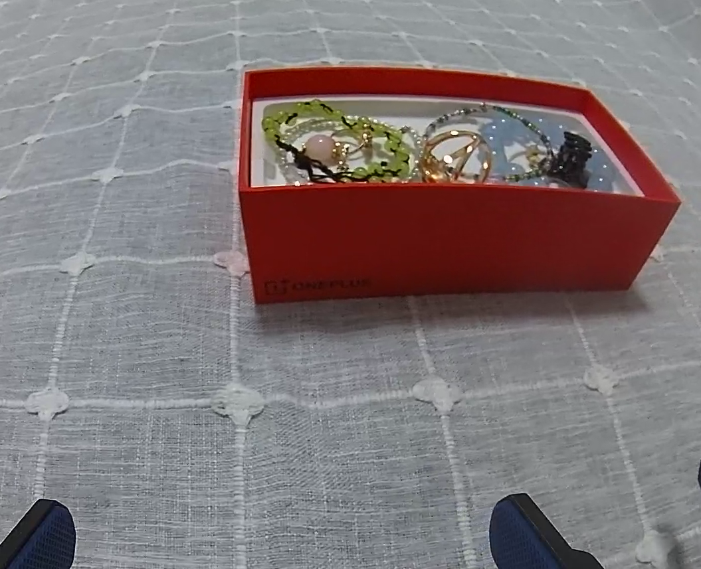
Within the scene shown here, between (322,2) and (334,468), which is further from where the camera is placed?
(322,2)

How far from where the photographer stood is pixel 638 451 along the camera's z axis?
146mm

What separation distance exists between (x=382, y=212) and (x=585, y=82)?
0.301 m

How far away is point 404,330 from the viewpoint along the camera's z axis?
0.570 feet

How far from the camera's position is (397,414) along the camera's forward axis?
15.1 cm

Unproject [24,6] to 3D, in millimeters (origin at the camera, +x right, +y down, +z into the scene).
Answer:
(-406, -393, 446)

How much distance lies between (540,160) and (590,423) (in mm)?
106

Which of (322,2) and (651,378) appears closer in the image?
(651,378)

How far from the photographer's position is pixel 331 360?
0.163m

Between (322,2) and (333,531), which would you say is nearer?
(333,531)

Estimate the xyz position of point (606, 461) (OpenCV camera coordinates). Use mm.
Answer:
(93, 58, 143)

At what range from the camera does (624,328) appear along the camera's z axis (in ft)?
0.598

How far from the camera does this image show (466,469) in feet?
0.459

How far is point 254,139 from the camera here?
0.614 feet

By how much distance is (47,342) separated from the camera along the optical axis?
0.511 feet

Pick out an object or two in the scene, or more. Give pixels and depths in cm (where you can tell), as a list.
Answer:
- grey-blue checked bedspread (151, 369): 15.3 cm
- pale blue bead bracelet (503, 141)
- green beaded bracelet (319, 120)
- black clip (574, 160): 18.6 cm
- open red box (444, 243): 16.9 cm

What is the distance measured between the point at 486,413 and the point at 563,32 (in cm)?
44.0

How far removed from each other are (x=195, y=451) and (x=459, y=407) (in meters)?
0.088
